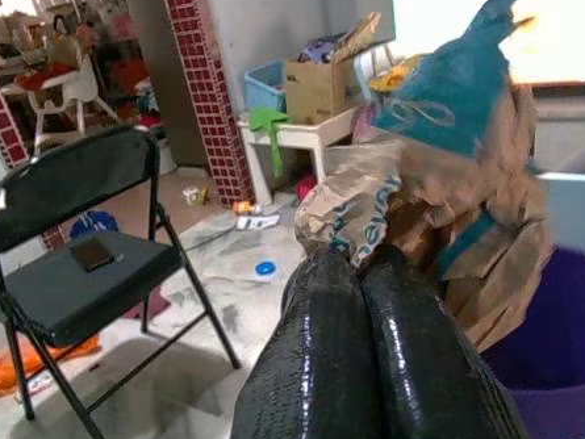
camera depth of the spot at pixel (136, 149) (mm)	1168
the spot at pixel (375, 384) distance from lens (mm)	60
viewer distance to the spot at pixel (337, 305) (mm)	71
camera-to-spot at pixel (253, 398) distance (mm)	62
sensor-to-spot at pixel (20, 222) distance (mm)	1010
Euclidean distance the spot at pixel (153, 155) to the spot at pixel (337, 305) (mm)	1192
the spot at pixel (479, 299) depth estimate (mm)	108
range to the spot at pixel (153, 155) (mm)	1210
